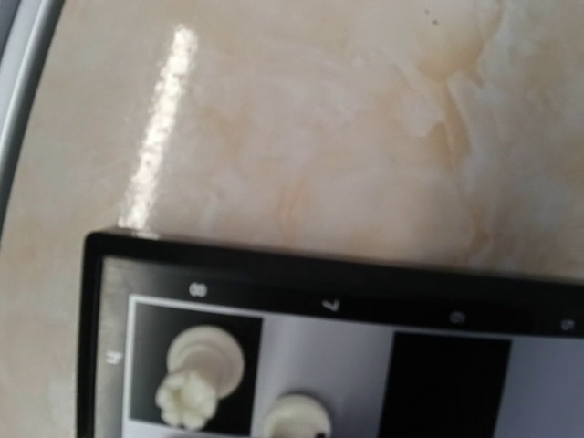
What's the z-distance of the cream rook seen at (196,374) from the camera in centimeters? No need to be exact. 8cm
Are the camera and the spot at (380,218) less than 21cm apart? yes
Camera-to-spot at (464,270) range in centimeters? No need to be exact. 12cm
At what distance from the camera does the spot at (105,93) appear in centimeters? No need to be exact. 12cm
